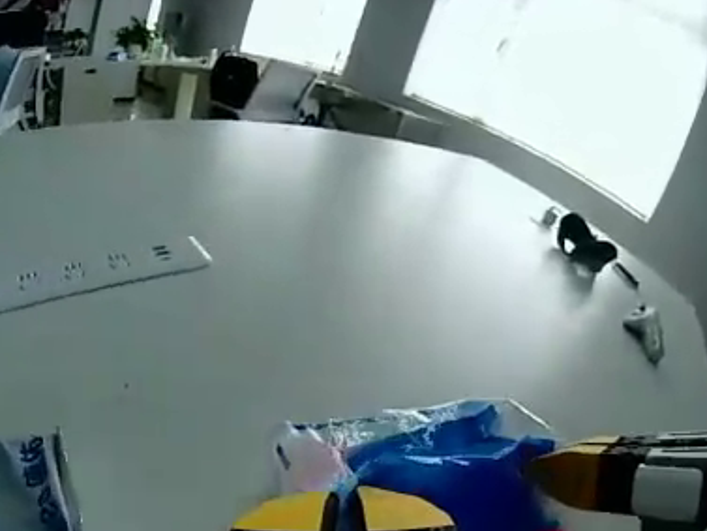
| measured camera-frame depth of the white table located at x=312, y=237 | 44.7cm |
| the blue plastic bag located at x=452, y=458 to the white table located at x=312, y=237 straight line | 33.1cm |
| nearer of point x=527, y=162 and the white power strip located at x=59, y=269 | the white power strip located at x=59, y=269 |
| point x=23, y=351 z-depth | 18.9cm |
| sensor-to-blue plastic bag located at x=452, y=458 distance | 14.8cm |
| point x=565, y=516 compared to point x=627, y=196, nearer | point x=565, y=516 |
